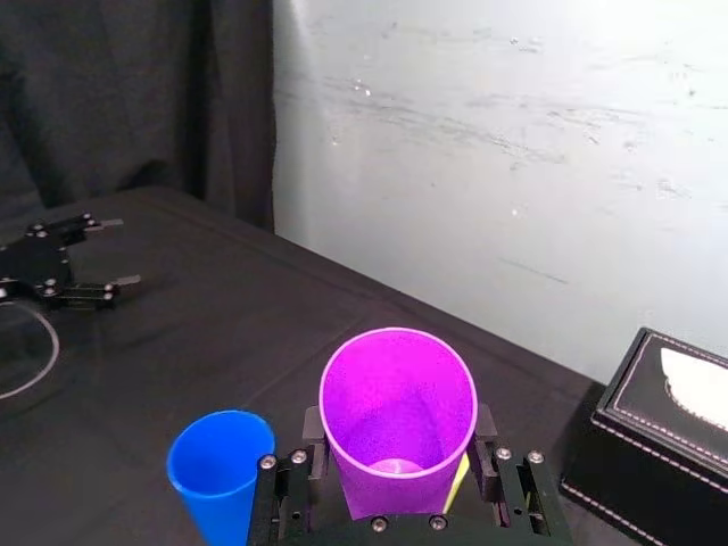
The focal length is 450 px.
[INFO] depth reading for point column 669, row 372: 311mm.
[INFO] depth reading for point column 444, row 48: 688mm.
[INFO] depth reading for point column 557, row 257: 696mm.
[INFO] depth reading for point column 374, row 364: 185mm.
